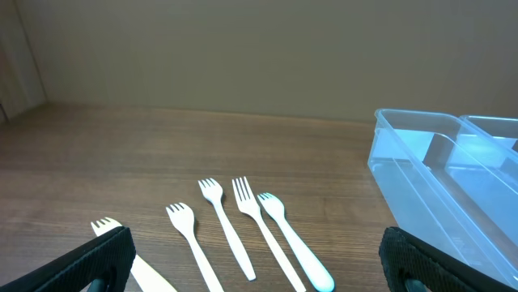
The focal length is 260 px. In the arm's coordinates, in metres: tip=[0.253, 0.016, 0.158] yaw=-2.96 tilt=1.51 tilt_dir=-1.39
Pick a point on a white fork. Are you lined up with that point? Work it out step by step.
White fork: at (247, 203)
Where the gripper would land if lowered straight down: below the image
Error right in the image ≈ -0.006 m
Error up in the image ≈ 0.202 m
Image right, in the arm's axes = (cos(yaw), sin(yaw)) = (cos(-2.96), sin(-2.96)) = (-0.984, -0.181)
Image up, in the arm's axes = (-sin(yaw), cos(yaw)) = (0.181, -0.984)
Move = error right * image right + error up * image up = -0.006 * (-0.984, -0.181) + 0.202 * (0.181, -0.984) = (0.042, -0.198) m
Goal = tip + move = (0.253, 0.016) + (0.042, -0.198) = (0.295, -0.182) m
Length of the move = sqrt(0.042^2 + (-0.198)^2) = 0.202 m
Lined up (within 0.02 m)? 0.202 >= 0.02, so no
